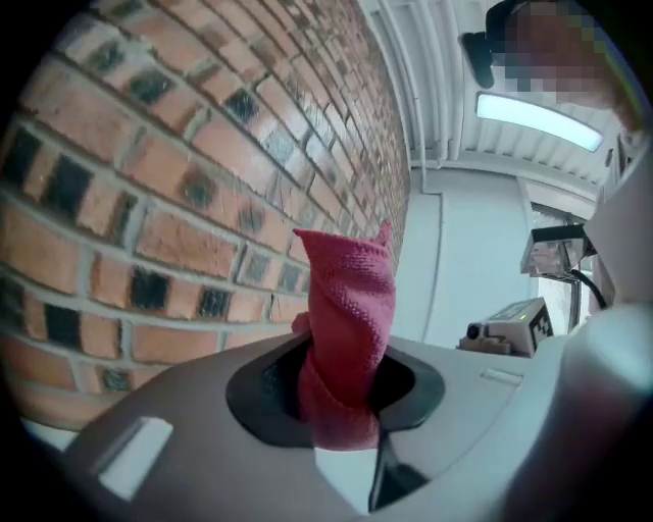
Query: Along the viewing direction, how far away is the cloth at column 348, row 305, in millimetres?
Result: 65 millimetres.
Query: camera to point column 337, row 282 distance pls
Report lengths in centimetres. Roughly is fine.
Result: 7 centimetres.
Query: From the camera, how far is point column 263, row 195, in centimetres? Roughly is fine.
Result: 20 centimetres.
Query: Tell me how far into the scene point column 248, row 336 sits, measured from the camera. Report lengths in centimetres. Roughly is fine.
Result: 22 centimetres.
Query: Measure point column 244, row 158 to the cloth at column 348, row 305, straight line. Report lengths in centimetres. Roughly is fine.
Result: 21 centimetres.
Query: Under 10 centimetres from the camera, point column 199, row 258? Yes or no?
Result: No.
